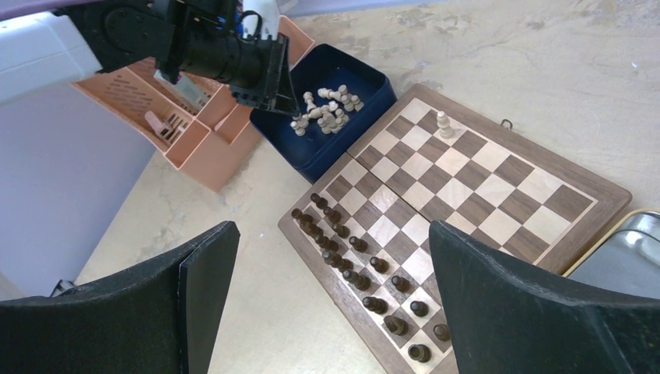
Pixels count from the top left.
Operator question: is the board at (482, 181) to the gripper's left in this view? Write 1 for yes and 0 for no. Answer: 0
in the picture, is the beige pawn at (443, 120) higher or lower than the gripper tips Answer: Higher.
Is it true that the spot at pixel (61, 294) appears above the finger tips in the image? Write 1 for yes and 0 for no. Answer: 0.
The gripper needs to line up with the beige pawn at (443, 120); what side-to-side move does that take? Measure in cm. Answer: 12.8 centimetres right.
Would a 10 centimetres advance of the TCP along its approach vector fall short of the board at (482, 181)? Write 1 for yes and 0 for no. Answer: 1
